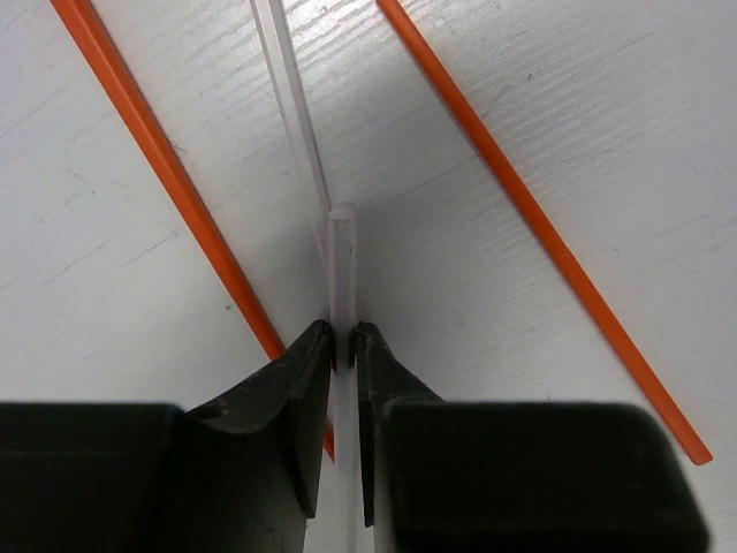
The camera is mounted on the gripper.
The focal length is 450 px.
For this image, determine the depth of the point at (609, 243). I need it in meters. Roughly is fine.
0.13m
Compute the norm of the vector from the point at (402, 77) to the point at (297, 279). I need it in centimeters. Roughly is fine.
7cm
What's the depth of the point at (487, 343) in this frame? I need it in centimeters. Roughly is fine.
15cm
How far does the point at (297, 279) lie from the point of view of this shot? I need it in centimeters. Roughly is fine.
14cm
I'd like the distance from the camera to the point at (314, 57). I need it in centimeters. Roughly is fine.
12cm
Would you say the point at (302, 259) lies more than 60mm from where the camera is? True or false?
True
